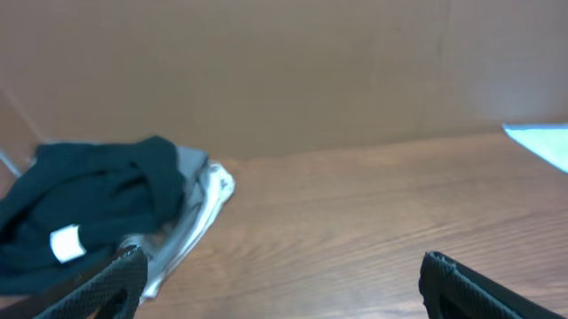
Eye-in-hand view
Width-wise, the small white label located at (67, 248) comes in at 3.2 cm.
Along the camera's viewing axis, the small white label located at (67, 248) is 32.3 cm out.
